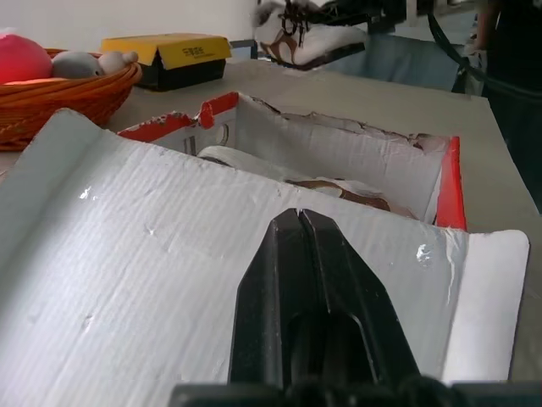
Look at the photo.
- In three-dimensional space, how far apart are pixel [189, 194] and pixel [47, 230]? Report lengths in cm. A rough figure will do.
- The distance is about 7 centimeters.
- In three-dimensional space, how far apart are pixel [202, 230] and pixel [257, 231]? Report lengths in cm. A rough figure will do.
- The distance is about 2 centimeters.
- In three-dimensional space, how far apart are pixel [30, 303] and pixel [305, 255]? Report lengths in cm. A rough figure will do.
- The distance is about 13 centimeters.
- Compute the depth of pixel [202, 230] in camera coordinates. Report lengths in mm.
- 139 millimeters, roughly.
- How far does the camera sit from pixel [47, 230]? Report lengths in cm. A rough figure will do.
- The camera is 16 centimeters from pixel [47, 230].
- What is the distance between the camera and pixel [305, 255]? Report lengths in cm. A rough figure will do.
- Around 7 centimeters.
